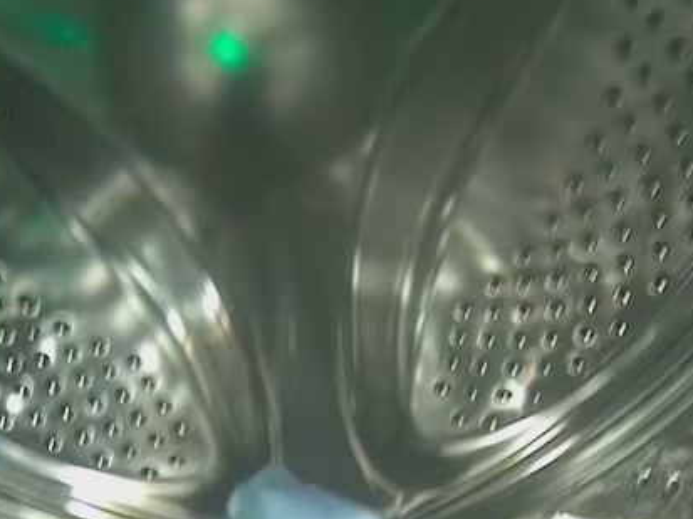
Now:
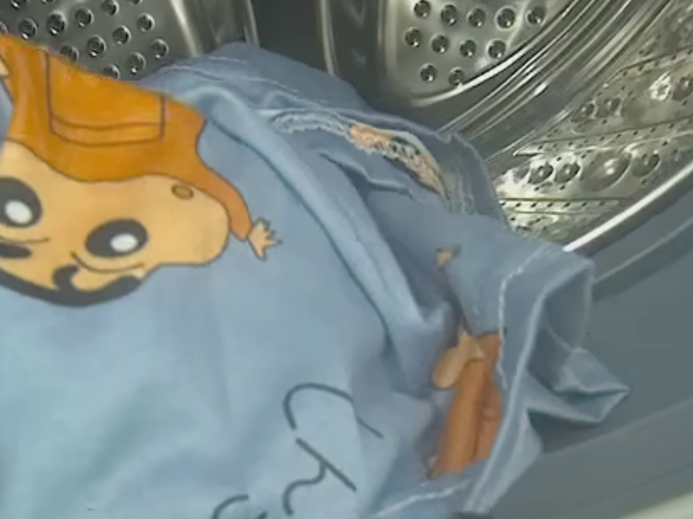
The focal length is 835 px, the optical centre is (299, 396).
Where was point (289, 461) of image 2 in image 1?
out of view
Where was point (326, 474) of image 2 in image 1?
out of view
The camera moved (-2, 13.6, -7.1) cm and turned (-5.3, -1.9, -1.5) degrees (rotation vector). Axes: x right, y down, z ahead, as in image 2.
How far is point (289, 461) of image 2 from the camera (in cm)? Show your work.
In image 1: out of view, so can't triangulate
Depth by eye ≈ 11.7 cm
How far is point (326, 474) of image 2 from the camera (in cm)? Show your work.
In image 1: out of view, so can't triangulate
Depth by eye ≈ 11.8 cm
